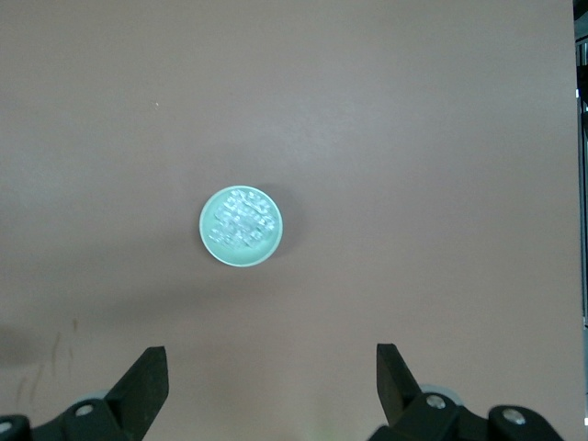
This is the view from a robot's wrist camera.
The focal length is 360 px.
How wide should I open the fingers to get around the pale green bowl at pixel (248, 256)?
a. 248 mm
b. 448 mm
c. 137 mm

c. 137 mm

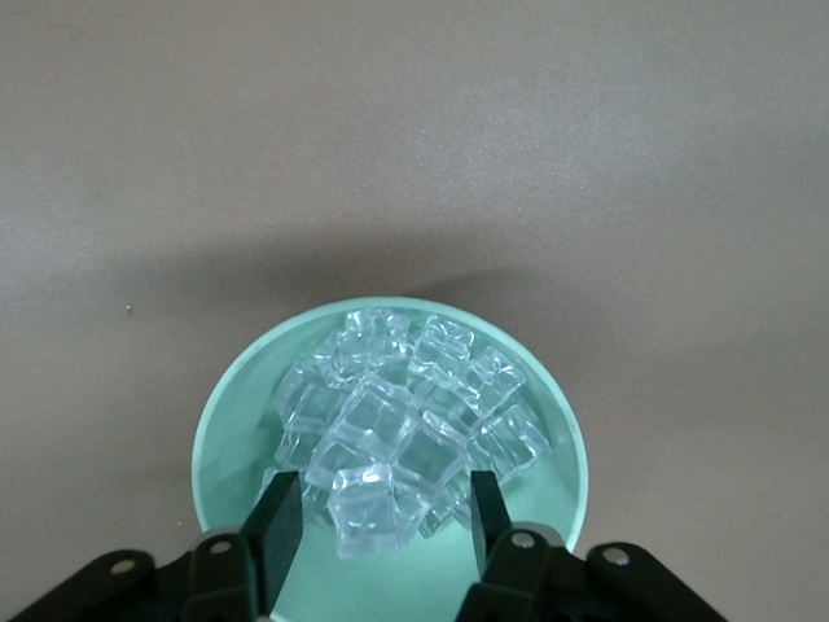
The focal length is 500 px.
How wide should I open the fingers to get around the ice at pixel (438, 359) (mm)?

19 mm

